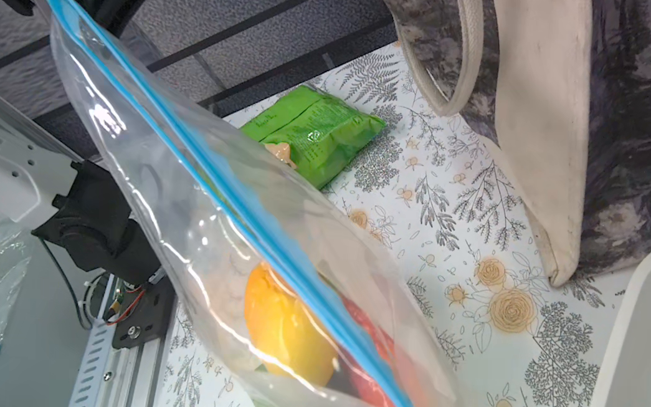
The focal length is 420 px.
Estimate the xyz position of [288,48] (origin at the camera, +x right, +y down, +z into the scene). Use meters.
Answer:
(-0.054, -0.241, 0.740)

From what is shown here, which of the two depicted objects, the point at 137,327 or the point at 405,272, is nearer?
the point at 405,272

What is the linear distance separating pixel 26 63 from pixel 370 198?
606 millimetres

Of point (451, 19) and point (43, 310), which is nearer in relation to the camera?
point (451, 19)

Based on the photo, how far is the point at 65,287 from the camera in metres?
0.683

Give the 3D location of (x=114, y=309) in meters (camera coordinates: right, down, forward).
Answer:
(-0.252, 0.124, 0.585)

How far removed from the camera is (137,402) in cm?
49.7

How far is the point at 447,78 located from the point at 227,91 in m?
0.503

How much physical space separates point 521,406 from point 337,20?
0.605m

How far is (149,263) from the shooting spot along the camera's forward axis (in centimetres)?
57.6

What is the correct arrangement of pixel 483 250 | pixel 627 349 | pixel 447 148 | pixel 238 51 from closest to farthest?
pixel 627 349 → pixel 483 250 → pixel 447 148 → pixel 238 51

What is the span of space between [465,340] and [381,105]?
0.346 meters

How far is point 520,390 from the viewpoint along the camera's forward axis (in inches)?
12.15

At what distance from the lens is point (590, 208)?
320 millimetres

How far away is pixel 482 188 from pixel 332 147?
0.188 m

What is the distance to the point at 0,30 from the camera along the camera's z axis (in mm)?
736

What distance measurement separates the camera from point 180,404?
46.9cm

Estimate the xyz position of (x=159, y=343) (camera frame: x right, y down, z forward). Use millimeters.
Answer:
(-184, 153, 532)

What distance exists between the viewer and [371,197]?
505 millimetres

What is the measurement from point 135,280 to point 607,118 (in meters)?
0.545

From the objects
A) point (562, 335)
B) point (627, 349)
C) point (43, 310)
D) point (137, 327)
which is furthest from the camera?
point (43, 310)

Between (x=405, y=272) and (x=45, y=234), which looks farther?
(x=45, y=234)

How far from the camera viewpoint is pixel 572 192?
27.9cm
